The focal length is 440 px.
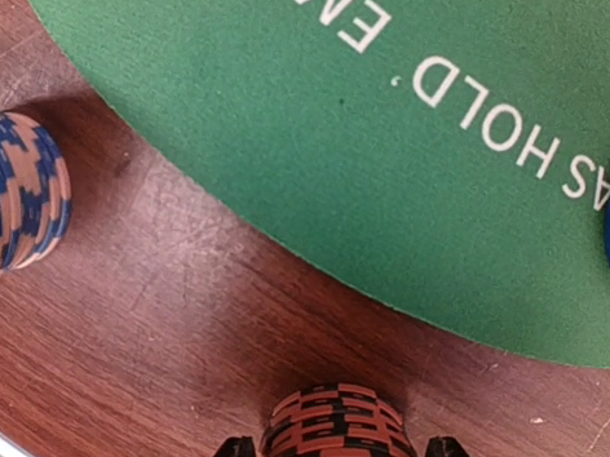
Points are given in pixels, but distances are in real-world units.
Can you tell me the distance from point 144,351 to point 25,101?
0.235 feet

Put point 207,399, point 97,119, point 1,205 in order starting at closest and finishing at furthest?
point 1,205 → point 97,119 → point 207,399

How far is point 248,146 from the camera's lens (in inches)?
3.57

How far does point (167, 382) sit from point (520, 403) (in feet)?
0.333

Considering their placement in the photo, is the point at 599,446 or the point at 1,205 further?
the point at 599,446

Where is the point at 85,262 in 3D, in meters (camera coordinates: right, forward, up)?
(-0.056, 0.103, -0.009)

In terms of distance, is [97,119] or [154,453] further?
[154,453]

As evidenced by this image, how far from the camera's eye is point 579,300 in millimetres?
98

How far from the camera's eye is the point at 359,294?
0.335 ft

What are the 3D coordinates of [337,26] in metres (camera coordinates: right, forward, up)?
(0.006, 0.083, 0.041)

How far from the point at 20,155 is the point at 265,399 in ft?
0.281

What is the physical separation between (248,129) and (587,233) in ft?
0.277

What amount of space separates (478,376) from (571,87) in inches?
3.08

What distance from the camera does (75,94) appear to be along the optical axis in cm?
9.0

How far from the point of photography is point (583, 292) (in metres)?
0.098

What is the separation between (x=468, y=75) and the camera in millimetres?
84

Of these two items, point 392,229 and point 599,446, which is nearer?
point 392,229

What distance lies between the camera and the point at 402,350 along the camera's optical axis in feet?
0.349

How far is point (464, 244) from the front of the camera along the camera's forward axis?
0.095 meters

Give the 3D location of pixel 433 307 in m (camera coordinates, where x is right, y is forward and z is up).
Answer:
(0.030, 0.100, -0.019)

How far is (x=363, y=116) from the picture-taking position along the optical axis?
0.289 ft

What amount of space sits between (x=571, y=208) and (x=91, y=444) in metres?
0.158

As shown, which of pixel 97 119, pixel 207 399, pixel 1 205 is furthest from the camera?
pixel 207 399
